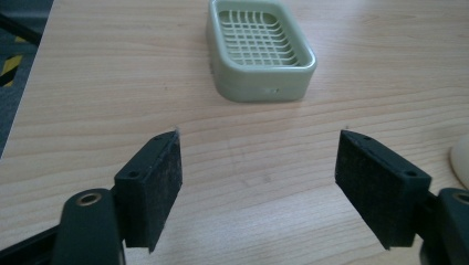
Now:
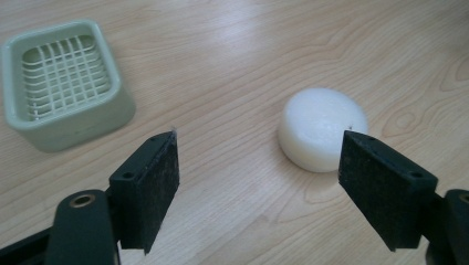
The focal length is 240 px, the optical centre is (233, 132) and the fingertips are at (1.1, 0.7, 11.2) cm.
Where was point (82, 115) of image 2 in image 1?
[280, 76]
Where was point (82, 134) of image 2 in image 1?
[265, 93]
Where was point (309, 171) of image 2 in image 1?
out of view
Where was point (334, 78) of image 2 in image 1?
out of view
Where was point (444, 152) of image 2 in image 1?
out of view
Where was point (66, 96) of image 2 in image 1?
[255, 57]
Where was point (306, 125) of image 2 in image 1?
out of view
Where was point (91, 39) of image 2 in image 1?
[273, 18]
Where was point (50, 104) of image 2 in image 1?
[242, 59]
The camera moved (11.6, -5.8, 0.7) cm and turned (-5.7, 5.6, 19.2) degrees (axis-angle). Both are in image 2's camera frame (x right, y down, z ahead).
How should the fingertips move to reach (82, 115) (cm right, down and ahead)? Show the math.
In image 1: (280, 76)
Lens distortion: small
Corrected for the turn = (280, 76) rotated by (5.7, -5.6, -19.2) degrees = (232, 42)
Shift in x = 232 - 82 = 150 px
Pixels from centre = 232 - 233 = -1 px
Depth = (focal length * move right - pixels from centre * move ahead) / shift = (240 * 11.6 - (-1) * 0.7) / 150 = (2784 - (-0.7)) / 150 = 2784.7 / 150 = 18.6 cm
Right of the camera = (x - centre x) * depth / focal length = (82 - 233) * 18.6 / 240 = -11.7 cm
Down from the camera = (y - centre y) * depth / focal length = (115 - 132) * 18.6 / 240 = -1.3 cm
From the fingertips = (right, down, depth) - fingertips = (-11.7, -1.3, 18.6) - (1.1, 0.7, 11.2) = (-12.8, -2.0, 7.4) cm
Is that point where the fingertips would close? no
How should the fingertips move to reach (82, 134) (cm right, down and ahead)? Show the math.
In image 1: (265, 93)
Lens distortion: small
Corrected for the turn = (265, 93) rotated by (5.7, -5.6, -19.2) degrees = (223, 64)
Shift in x = 223 - 82 = 141 px
Pixels from centre = 223 - 233 = -10 px
Depth = (focal length * move right - pixels from centre * move ahead) / shift = (240 * 11.6 - (-10) * 0.7) / 141 = (2784 - (-7)) / 141 = 2791 / 141 = 19.8 cm
Right of the camera = (x - centre x) * depth / focal length = (82 - 233) * 19.8 / 240 = -12.5 cm
Down from the camera = (y - centre y) * depth / focal length = (134 - 132) * 19.8 / 240 = 0.2 cm
From the fingertips = (right, down, depth) - fingertips = (-12.5, 0.2, 19.8) - (1.1, 0.7, 11.2) = (-13.6, -0.5, 8.6) cm
Is that point where the fingertips would close? no
